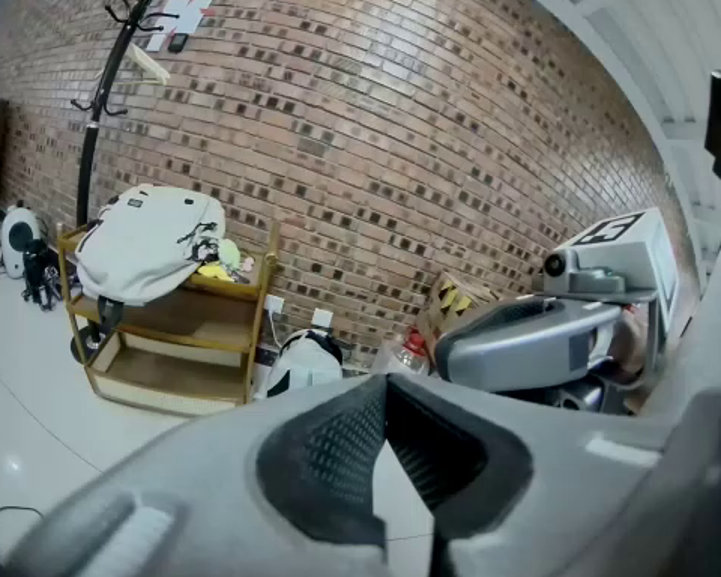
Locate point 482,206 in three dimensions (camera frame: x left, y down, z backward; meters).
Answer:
(-0.572, -0.382, -0.928)

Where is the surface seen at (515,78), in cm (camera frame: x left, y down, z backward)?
(-71.3, -98.7, -65.9)

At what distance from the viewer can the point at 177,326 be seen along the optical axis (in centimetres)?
64.9

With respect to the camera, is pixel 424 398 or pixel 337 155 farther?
pixel 337 155

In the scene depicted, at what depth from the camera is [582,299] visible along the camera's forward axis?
0.347ft

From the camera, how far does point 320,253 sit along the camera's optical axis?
0.987m

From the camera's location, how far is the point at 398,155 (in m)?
0.828

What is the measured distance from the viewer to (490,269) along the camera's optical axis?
1.064m

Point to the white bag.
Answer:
(147,241)

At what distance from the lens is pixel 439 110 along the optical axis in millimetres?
745

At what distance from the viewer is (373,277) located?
104.6 cm

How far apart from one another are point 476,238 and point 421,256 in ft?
0.972

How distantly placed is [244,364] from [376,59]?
4.771 feet

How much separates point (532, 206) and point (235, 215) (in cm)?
143.9

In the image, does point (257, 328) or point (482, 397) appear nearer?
point (482, 397)

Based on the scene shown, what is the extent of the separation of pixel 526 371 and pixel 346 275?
963mm

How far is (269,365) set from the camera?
3.948ft

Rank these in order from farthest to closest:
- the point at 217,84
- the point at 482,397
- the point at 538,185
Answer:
the point at 538,185
the point at 217,84
the point at 482,397
